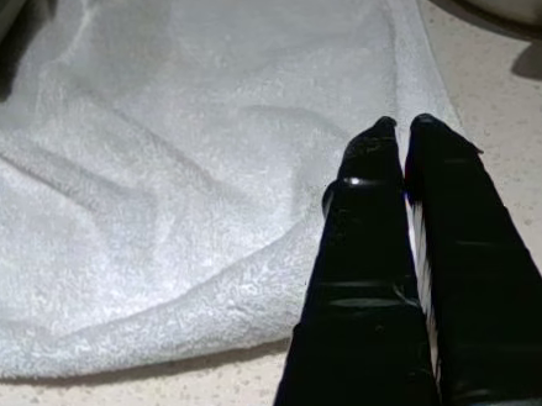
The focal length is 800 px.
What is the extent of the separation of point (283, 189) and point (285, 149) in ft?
0.094

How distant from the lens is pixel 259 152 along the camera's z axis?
0.425 m

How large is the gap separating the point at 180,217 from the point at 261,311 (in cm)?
8.3

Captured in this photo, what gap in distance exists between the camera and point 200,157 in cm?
42.6

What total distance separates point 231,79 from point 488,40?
0.533 feet

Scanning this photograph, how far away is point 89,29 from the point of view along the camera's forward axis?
50.0cm

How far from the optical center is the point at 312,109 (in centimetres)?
45.1

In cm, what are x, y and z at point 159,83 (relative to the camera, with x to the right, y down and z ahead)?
(-6.3, -6.9, 47.1)

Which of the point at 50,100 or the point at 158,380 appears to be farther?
the point at 50,100

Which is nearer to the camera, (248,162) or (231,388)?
(231,388)

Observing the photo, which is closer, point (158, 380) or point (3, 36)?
point (158, 380)

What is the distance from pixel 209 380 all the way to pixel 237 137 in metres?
0.141

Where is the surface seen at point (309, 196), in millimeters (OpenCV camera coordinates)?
(20, -3, 398)

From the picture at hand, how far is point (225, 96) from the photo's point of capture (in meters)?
0.460

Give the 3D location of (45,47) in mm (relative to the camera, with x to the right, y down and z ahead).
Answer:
(-131, -91, 482)

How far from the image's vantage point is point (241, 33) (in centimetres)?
50.4

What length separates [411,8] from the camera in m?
0.517

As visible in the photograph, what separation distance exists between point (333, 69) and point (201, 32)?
0.295 ft

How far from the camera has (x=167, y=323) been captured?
34.3 centimetres

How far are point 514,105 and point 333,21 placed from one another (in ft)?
0.442

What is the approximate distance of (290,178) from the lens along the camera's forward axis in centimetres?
41.0
